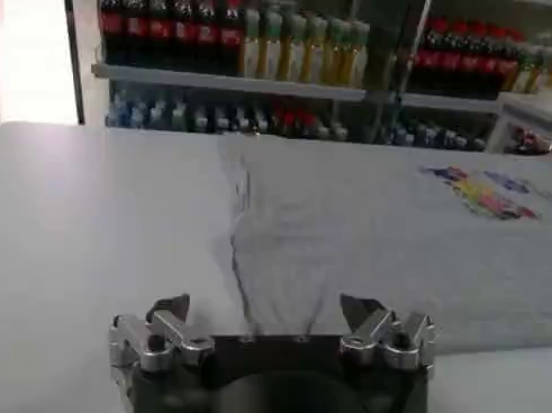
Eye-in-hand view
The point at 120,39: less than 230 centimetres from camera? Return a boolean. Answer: True
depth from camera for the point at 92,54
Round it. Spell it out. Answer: One hundred twelve centimetres
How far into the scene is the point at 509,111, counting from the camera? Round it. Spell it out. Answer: One hundred twenty-two centimetres
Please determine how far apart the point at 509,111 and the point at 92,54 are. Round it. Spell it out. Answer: One hundred thirty-two centimetres
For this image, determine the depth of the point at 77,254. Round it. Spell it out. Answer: Twenty-six centimetres
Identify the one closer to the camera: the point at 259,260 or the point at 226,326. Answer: The point at 226,326
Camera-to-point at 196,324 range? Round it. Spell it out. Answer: Twenty-two centimetres
